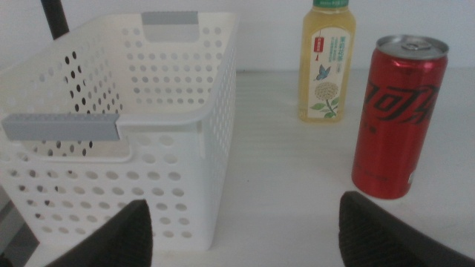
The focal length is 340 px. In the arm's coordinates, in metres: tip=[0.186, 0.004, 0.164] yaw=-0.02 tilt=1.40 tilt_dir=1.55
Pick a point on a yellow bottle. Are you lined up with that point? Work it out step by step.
Yellow bottle: at (326, 67)
Where the gripper would land if lowered straight down: below the image
Offset right in the image ≈ 0.104 m
Offset up in the image ≈ 0.311 m
Image right, in the arm's axes = (cos(yaw), sin(yaw)) = (cos(-0.02), sin(-0.02)) = (1.000, -0.020)
Image up, in the arm's axes = (-sin(yaw), cos(yaw)) = (0.020, 1.000)
Move = offset right * image right + offset up * image up = 0.104 * (1.000, -0.020) + 0.311 * (0.020, 1.000) = (0.110, 0.309) m
Goal = tip + move = (0.186, 0.004) + (0.110, 0.309) = (0.296, 0.313) m
Length of the move = sqrt(0.110^2 + 0.309^2) = 0.328 m
Lined up (within 0.02 m)? 0.328 >= 0.02, so no
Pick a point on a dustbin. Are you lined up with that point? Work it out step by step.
Dustbin: at (171, 118)
Where the gripper would land if lowered straight down: below the image
Offset right in the image ≈ -0.043 m
Offset up in the image ≈ 0.084 m
Image right, in the arm's axes = (cos(yaw), sin(yaw)) = (cos(-0.02), sin(-0.02)) = (1.000, -0.020)
Image up, in the arm's axes = (-sin(yaw), cos(yaw)) = (0.020, 1.000)
Move = offset right * image right + offset up * image up = -0.043 * (1.000, -0.020) + 0.084 * (0.020, 1.000) = (-0.041, 0.085) m
Goal = tip + move = (0.186, 0.004) + (-0.041, 0.085) = (0.145, 0.089) m
Length of the move = sqrt((-0.041)^2 + 0.085^2) = 0.094 m
Lined up (within 0.02 m)? 0.094 >= 0.02, so no
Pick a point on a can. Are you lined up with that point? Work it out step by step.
Can: at (401, 118)
Where the gripper would land if lowered straight down: below the image
Offset right in the image ≈ 0.130 m
Offset up in the image ≈ 0.159 m
Image right, in the arm's axes = (cos(yaw), sin(yaw)) = (cos(-0.02), sin(-0.02)) = (1.000, -0.020)
Image up, in the arm's axes = (-sin(yaw), cos(yaw)) = (0.020, 1.000)
Move = offset right * image right + offset up * image up = 0.130 * (1.000, -0.020) + 0.159 * (0.020, 1.000) = (0.133, 0.156) m
Goal = tip + move = (0.186, 0.004) + (0.133, 0.156) = (0.319, 0.160) m
Length of the move = sqrt(0.133^2 + 0.156^2) = 0.205 m
Lined up (within 0.02 m)? 0.205 >= 0.02, so no
